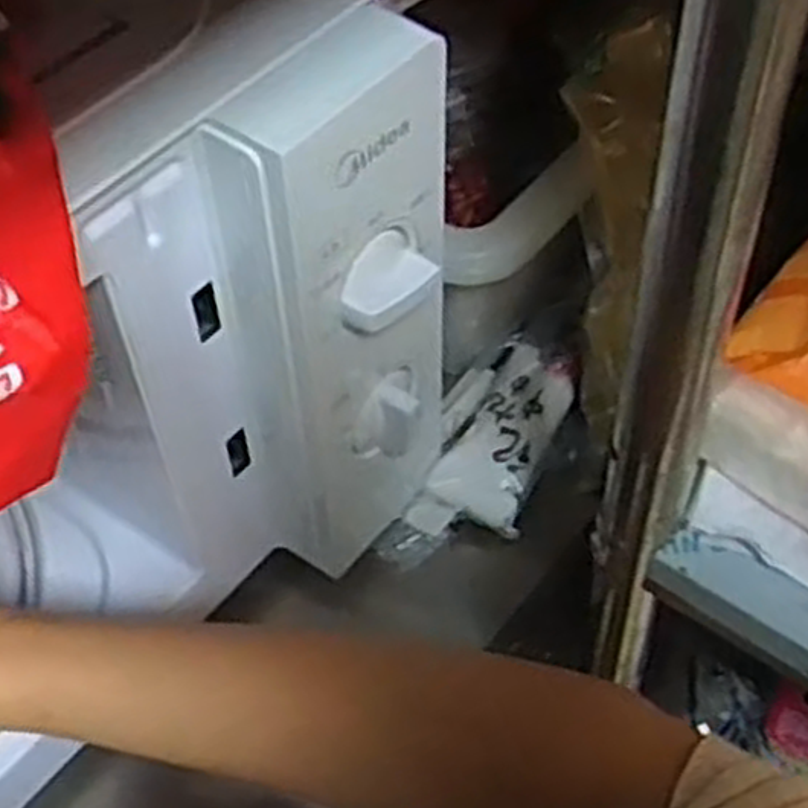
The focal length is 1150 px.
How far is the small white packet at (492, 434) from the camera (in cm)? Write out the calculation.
Edges: (526, 341), (442, 537)
Physical size ≈ 10.3 cm
Size in the image = √((526 - 442)² + (537 - 341)²) = 213 px
Depth = focal length · physical size / size in the image = 1150 · 10.3 / 213 = 55.6 cm
